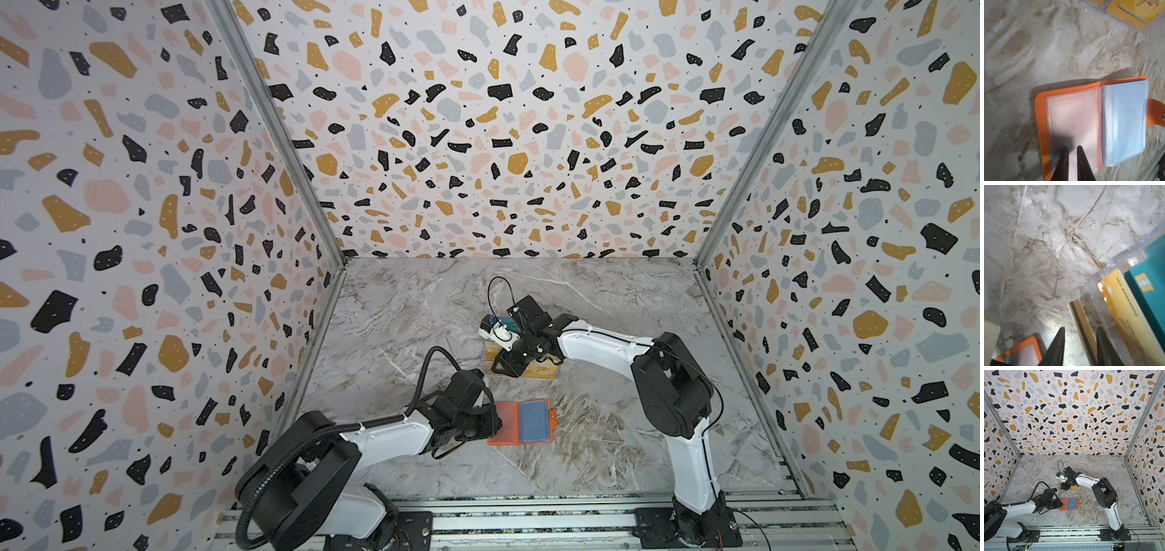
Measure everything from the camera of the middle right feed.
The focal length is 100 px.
(1) How far does the credit cards near (1130, 310) sit to either side of the jaws?
1) right: 3 cm 2) left: 3 cm
Solution: 1)
(2) Which one, up or down in the camera frame, makes the tool point straight at the credit cards near (1130, 310)?
1) down 2) up
Solution: 2)
